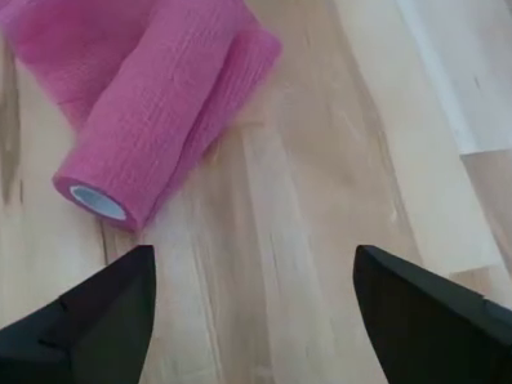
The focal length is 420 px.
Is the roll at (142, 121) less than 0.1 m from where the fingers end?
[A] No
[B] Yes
B
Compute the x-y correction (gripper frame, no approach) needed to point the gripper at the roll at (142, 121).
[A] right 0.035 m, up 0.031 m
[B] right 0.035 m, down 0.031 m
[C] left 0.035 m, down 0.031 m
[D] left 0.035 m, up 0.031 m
D
